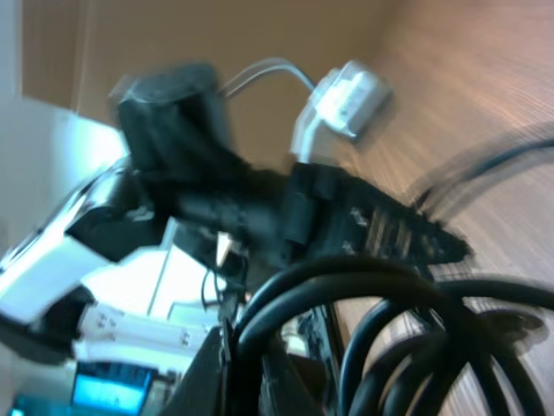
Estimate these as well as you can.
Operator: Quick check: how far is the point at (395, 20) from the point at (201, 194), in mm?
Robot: 617
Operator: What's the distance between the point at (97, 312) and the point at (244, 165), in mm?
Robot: 309
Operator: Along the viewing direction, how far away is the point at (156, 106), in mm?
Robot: 218
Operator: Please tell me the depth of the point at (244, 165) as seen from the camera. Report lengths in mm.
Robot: 266
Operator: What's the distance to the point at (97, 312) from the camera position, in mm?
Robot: 443
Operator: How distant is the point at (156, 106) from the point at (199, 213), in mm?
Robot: 79
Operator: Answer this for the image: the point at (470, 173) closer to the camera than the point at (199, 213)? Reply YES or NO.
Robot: NO.
